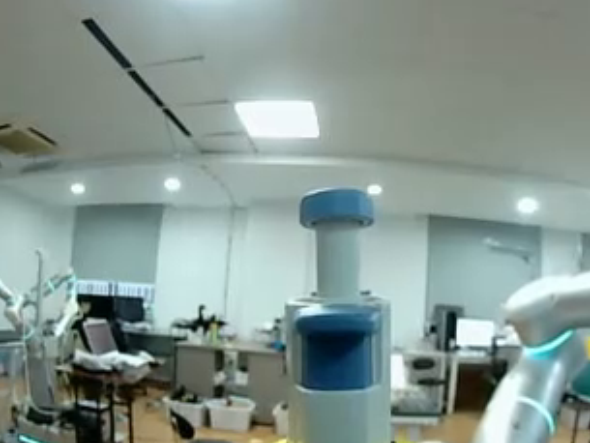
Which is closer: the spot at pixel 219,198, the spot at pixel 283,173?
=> the spot at pixel 283,173
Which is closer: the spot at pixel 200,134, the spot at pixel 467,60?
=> the spot at pixel 467,60
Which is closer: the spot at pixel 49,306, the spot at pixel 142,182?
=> the spot at pixel 49,306
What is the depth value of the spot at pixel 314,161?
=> 3.88 meters
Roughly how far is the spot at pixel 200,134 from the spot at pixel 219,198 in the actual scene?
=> 1.73 meters
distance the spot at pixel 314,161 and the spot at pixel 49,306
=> 2.95 meters
